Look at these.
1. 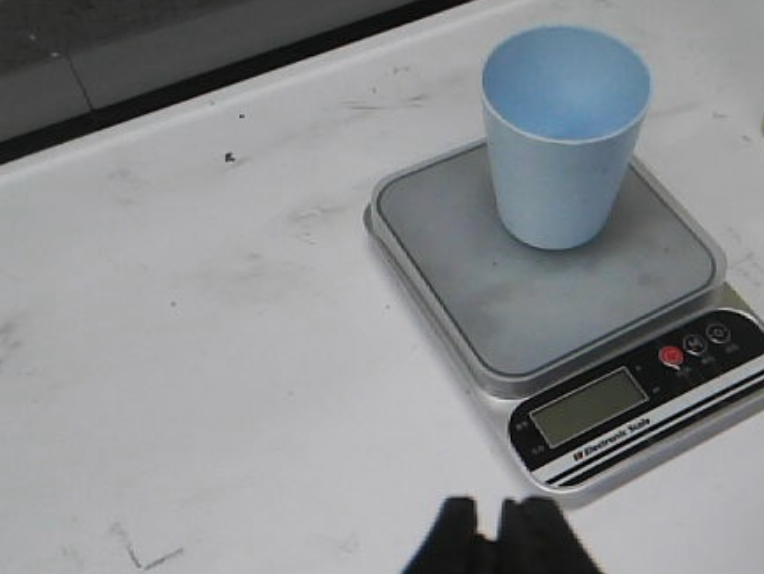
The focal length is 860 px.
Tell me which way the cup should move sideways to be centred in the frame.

Left.

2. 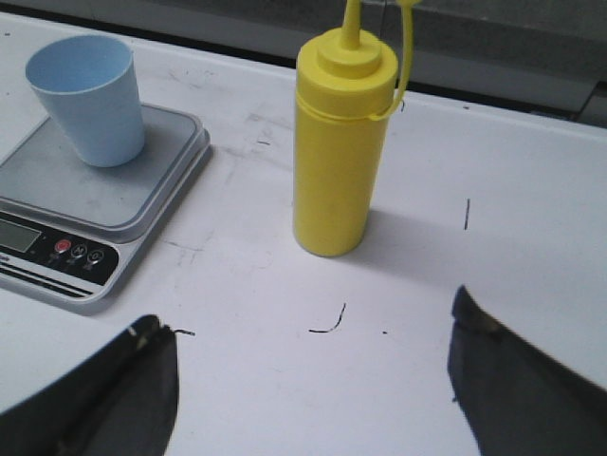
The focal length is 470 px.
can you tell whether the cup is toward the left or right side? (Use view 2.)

Left.

